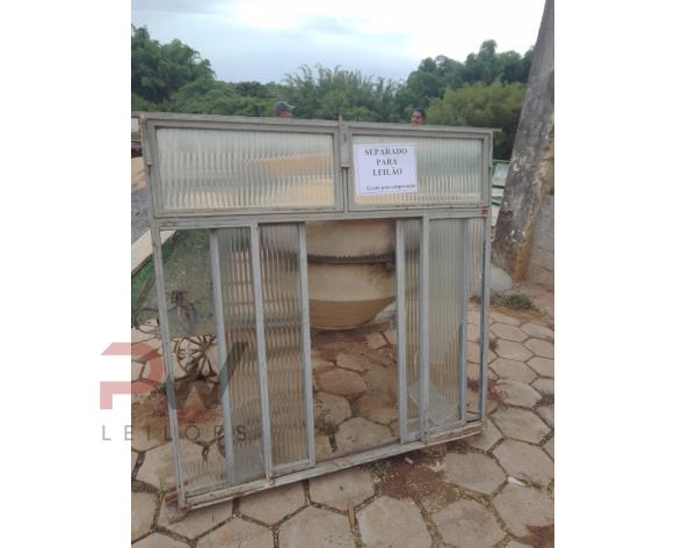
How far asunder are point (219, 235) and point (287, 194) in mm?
362

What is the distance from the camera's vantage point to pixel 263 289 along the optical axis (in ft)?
6.67

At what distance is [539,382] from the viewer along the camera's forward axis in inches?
133

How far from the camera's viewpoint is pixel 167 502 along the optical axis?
2140 mm

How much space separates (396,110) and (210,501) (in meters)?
28.3

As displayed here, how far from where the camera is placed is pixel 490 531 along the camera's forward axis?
2022 millimetres

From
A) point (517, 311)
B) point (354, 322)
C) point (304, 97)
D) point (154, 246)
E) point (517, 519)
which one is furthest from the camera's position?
point (304, 97)

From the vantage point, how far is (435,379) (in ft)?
8.41

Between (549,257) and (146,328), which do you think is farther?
(549,257)

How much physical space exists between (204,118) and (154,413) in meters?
2.14

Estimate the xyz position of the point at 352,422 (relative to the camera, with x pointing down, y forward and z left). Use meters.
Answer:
(1.03, 2.87, -0.08)

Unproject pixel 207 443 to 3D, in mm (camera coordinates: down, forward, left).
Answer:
(1054, 2577, 834)

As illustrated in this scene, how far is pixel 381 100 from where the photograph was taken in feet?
94.6

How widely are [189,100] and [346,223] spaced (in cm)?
2656

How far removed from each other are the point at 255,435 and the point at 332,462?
476mm

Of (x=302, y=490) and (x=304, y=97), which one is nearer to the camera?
(x=302, y=490)

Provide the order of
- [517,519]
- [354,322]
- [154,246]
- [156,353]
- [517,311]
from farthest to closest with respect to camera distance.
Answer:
[517,311]
[156,353]
[354,322]
[517,519]
[154,246]

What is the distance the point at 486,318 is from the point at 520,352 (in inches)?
66.5

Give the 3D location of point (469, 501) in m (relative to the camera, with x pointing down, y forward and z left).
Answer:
(1.21, 2.20, -0.68)

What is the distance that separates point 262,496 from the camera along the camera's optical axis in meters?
2.21

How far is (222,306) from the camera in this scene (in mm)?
1956

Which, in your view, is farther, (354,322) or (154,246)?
(354,322)

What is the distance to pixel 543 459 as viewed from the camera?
2.51 m
